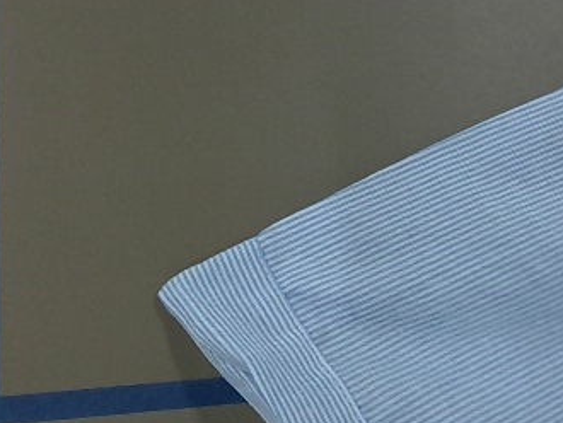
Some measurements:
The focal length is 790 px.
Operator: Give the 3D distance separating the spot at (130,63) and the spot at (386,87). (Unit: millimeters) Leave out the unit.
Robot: 107
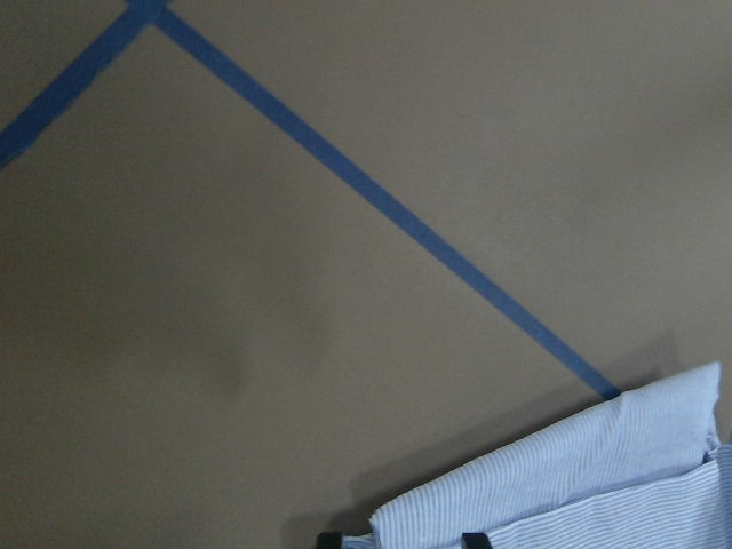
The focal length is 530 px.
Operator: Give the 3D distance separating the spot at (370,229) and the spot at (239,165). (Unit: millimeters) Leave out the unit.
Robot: 63
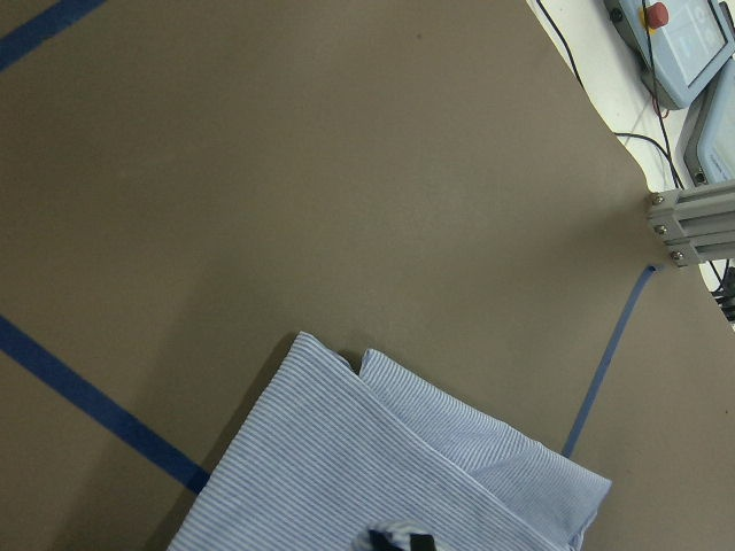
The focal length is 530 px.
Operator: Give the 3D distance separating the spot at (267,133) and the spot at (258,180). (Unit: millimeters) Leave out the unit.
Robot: 26
